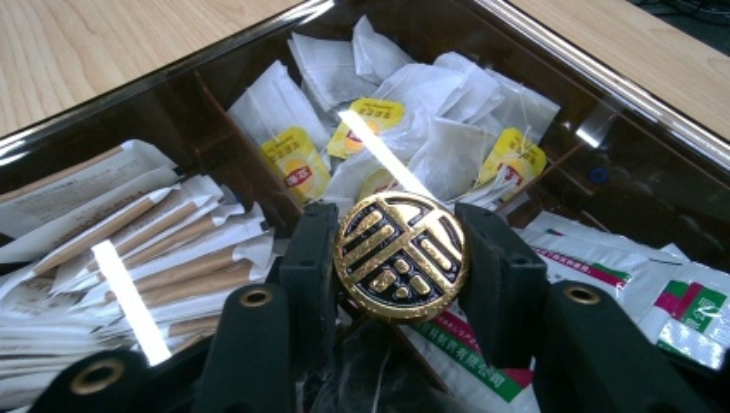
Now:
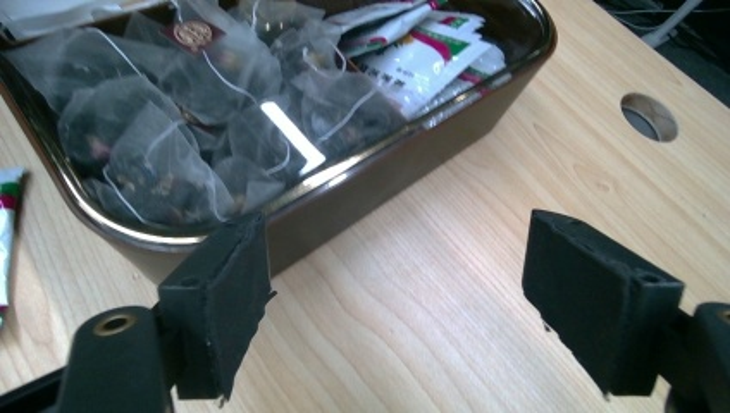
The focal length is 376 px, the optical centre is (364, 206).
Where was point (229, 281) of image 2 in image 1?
on the gripper
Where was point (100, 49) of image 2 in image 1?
out of view
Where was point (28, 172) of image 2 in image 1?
out of view
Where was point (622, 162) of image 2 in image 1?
out of view
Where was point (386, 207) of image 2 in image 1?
out of view
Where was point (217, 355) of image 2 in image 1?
on the gripper
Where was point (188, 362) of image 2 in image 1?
on the gripper
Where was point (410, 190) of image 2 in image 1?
out of view
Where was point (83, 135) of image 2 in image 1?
out of view
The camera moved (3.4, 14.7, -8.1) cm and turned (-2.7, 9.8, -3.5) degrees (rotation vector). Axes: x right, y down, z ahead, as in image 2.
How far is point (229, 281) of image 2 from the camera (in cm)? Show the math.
Match in image 1: it moves with the camera, so can't triangulate
Estimated depth ≈ 7.1 cm
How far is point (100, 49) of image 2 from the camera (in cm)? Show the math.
Match in image 1: out of view, so can't triangulate
Estimated depth ≈ 15.2 cm
